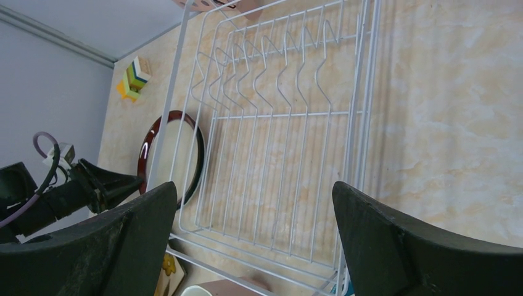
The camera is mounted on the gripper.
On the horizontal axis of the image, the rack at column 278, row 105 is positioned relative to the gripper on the right.
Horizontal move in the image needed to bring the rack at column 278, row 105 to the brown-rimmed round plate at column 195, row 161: left.
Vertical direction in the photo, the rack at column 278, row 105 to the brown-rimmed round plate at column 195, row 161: down.
